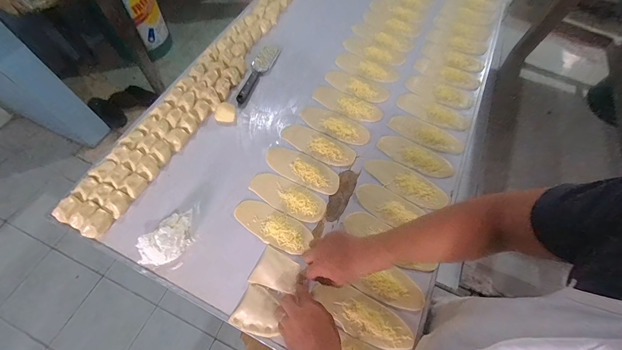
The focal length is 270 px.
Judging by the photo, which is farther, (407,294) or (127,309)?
(127,309)

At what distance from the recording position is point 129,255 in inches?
21.65

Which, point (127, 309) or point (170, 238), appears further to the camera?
point (127, 309)

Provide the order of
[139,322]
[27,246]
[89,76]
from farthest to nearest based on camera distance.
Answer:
[89,76], [27,246], [139,322]

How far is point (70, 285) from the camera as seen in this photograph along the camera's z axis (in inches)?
49.18

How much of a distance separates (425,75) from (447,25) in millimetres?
270

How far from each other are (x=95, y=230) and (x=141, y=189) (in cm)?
11.4

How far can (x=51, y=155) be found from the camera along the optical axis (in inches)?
59.68

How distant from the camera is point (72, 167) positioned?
1.50 metres

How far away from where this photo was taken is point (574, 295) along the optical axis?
0.785ft

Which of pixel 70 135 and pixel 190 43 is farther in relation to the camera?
pixel 190 43

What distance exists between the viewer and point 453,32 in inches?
34.93

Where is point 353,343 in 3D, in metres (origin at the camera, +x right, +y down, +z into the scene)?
(0.077, 0.304, 0.486)

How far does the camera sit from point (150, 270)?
0.54 meters

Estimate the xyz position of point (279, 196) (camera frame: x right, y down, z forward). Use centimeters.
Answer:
(-7.1, 4.8, 61.1)

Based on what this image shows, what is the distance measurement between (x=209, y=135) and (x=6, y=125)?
1697mm

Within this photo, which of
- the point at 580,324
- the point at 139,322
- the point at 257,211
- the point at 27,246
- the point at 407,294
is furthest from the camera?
the point at 27,246

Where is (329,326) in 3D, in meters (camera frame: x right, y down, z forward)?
(0.030, 0.242, 0.430)

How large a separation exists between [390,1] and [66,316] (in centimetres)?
180.7

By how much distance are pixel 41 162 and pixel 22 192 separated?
0.588 ft

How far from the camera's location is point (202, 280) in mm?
534

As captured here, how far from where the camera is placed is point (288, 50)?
0.82 m

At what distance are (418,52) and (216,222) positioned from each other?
2.469ft
